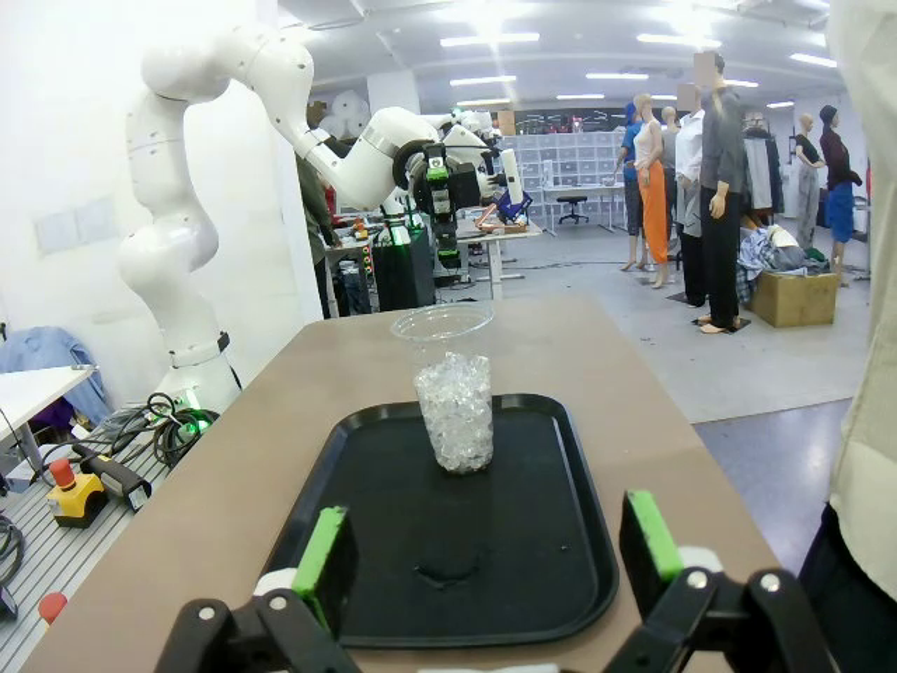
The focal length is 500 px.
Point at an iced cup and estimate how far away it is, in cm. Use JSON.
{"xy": [452, 386], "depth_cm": 43.0}
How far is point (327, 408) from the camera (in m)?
0.642
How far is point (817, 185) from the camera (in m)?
4.251
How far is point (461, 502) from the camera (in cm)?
43.4
